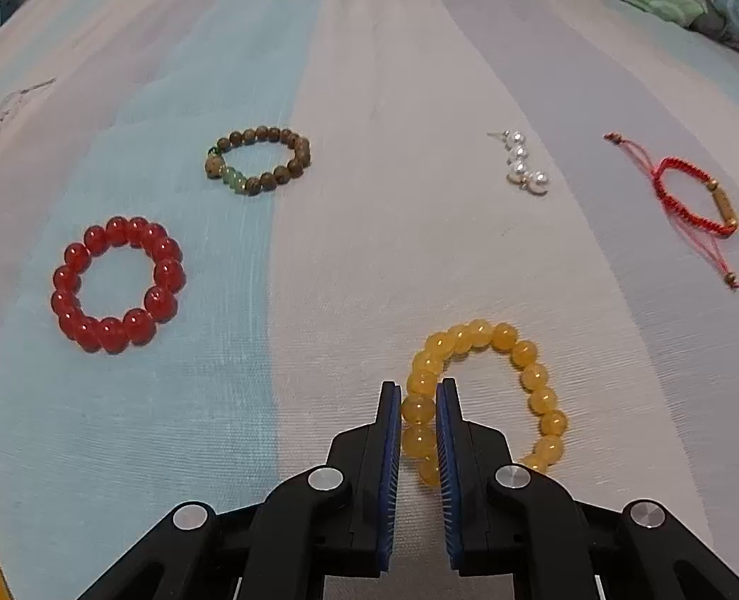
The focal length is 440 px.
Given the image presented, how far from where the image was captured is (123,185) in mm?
222

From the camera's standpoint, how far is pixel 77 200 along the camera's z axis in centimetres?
21.9

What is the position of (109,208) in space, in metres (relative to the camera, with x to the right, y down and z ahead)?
(-0.149, -0.050, 0.212)

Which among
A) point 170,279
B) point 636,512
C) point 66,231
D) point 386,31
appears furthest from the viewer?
point 386,31

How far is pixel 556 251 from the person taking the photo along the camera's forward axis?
0.601 ft

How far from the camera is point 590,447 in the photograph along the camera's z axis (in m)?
0.135

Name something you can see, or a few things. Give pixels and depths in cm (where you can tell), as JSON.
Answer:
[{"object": "bed", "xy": [390, 76], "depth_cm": 28.7}, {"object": "yellow bracelet", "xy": [485, 395]}]

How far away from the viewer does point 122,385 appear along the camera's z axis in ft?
0.506

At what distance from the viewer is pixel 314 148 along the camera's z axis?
23.0 centimetres

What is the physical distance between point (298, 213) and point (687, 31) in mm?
749

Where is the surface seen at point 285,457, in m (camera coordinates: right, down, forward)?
(-0.029, 0.053, 0.139)

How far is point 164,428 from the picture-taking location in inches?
5.70

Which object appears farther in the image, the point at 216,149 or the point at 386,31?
the point at 386,31

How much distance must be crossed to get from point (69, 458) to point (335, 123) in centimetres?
22.5

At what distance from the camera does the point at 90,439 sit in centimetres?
14.1

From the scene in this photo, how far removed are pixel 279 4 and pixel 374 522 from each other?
54.3 cm

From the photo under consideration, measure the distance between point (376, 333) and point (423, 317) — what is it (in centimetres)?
1.9

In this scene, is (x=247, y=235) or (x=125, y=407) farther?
(x=247, y=235)
